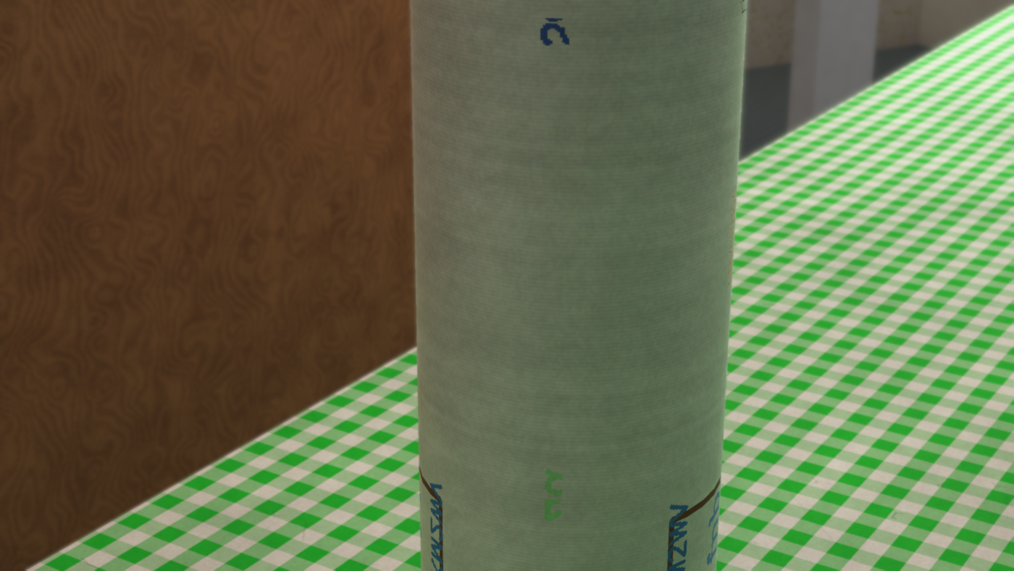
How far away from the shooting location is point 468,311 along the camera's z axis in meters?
0.260

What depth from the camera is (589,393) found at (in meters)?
0.258

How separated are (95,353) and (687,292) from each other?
1.390 ft

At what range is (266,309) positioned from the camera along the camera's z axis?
0.722 m

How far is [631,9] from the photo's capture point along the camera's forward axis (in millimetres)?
237

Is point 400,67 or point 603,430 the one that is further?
point 400,67

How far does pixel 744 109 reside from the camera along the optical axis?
3.917 meters

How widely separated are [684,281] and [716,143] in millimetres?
22

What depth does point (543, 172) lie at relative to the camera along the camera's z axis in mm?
246

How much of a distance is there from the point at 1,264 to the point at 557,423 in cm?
38.0

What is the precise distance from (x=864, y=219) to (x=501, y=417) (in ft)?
0.928

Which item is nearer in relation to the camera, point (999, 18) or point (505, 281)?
point (505, 281)

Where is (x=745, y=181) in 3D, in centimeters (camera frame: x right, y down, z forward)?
(8.0, -3.5, 55.5)

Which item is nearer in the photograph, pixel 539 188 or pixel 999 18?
pixel 539 188

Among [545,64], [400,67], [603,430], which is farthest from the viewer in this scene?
[400,67]

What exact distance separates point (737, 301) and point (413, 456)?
0.411ft

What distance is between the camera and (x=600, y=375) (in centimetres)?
25.7

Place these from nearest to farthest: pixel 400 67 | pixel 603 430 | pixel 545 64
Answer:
1. pixel 545 64
2. pixel 603 430
3. pixel 400 67

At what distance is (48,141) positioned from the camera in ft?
1.958

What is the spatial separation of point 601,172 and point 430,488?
0.068 m

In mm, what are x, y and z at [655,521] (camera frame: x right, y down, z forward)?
(24, 38, 271)

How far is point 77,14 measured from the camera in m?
0.596

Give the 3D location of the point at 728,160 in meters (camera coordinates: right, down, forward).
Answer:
(0.035, -0.020, 0.259)
